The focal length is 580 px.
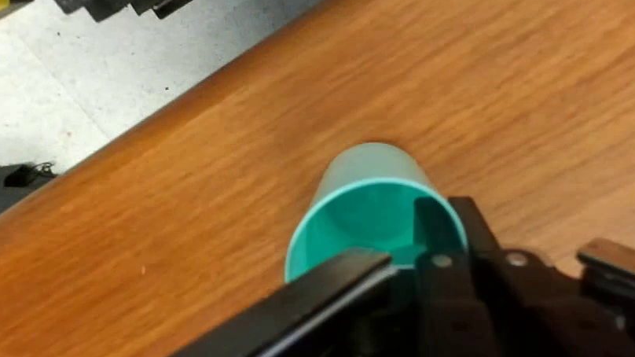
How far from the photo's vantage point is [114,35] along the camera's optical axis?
93.9cm

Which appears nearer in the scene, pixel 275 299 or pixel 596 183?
pixel 275 299

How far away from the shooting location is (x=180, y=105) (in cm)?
19.9

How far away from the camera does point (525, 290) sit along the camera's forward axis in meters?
0.114

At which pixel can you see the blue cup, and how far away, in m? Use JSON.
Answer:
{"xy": [350, 231], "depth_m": 0.207}

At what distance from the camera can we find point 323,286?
11.7 centimetres

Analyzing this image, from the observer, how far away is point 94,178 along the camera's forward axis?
0.204 metres

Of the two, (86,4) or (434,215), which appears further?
(86,4)

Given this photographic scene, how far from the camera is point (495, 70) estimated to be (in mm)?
191

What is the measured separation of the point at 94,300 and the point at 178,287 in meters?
0.031

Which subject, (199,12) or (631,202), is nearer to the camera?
(631,202)

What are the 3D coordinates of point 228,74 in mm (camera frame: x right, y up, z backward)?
(-30, 35, -196)

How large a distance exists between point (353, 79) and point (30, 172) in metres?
0.953

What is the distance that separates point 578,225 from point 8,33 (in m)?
0.964

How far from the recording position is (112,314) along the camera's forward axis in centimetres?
22.0

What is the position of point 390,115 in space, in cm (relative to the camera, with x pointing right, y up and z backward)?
(2.5, 2.2, -19.6)

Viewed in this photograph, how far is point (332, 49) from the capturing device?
189 mm
